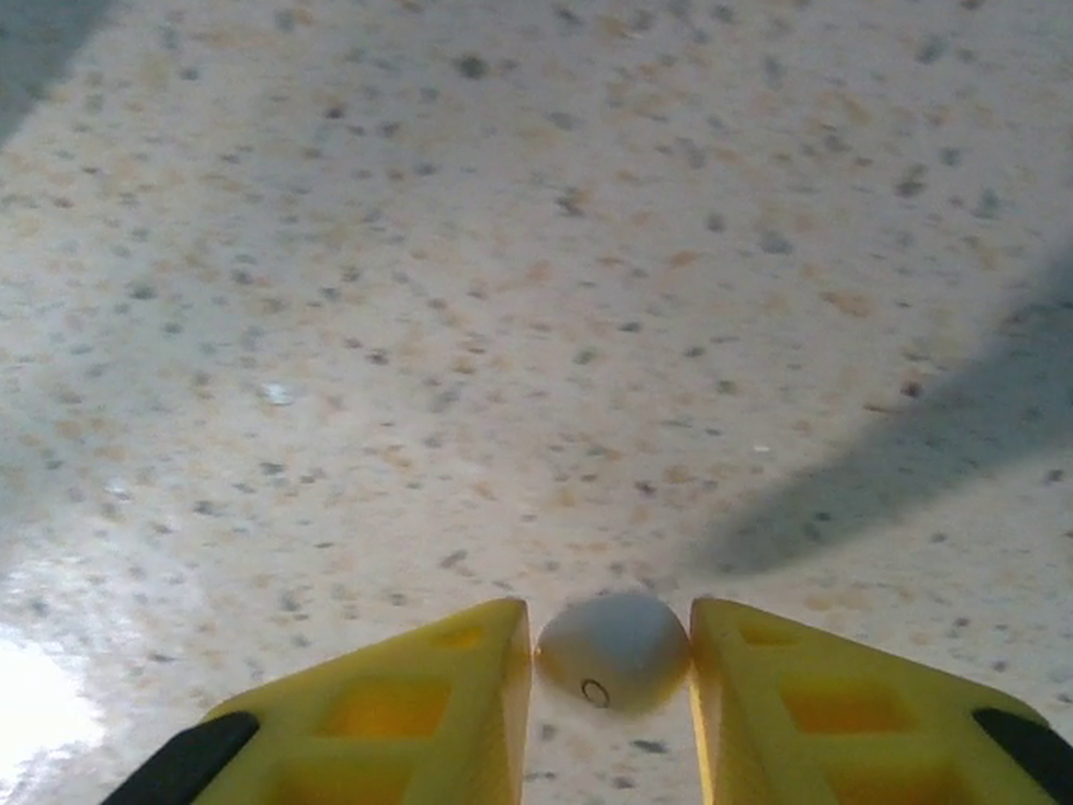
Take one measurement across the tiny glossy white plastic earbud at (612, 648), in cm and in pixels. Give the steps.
Physical size ≈ 1.4 cm
Edges: (612, 593), (612, 709)
Apparent size = 709 − 593 = 116 px
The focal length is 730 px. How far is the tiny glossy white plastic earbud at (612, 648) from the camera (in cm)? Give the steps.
Distance from the camera = focal length × physical size ÷ apparent size = 730 × 1.4 ÷ 116 = 8.8 cm
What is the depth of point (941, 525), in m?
0.102
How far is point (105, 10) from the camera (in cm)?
11.5
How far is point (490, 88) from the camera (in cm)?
10.4
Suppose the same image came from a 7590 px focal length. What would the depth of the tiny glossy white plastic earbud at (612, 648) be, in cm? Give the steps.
Distance from the camera = focal length × physical size ÷ apparent size = 7590 × 1.4 ÷ 116 = 91.6 cm
